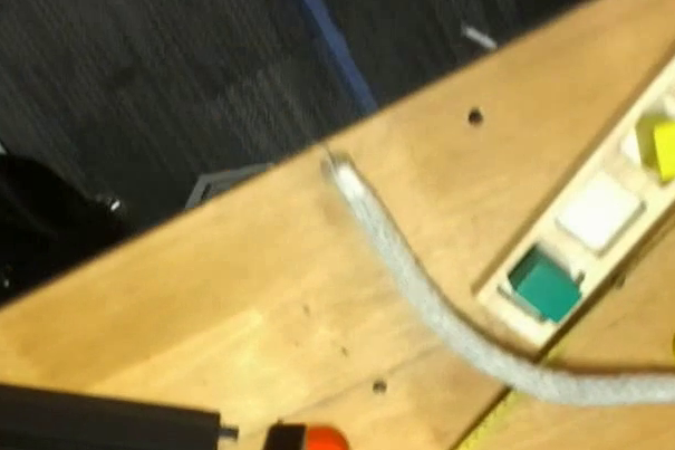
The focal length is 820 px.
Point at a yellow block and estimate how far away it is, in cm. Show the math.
Position in the image: (657, 127)
Endpoints: (657, 115), (669, 180)
Size in pixels = sqrt((669 - 657)^2 + (180 - 115)^2) = 66 px
True size ≈ 3.5 cm
Depth = focal length * true size / size in pixels = 820 * 3.5 / 66 = 43.5 cm
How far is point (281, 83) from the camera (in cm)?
128.5
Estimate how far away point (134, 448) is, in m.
0.533
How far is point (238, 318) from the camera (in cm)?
50.3
